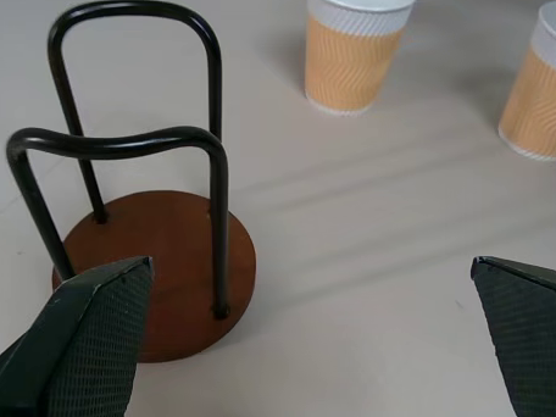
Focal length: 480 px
### Estimate the distance between the camera and the point at (354, 61). Tell me briefly.
Roughly 32.7 cm from the viewpoint.

### Report the depth value at the point at (45, 357). Answer in a sentence.
It's 6.1 cm away.

### So how far away from us is the point at (33, 203) in this picture? Answer in a sentence.
It's roughly 16.0 cm from the lens.

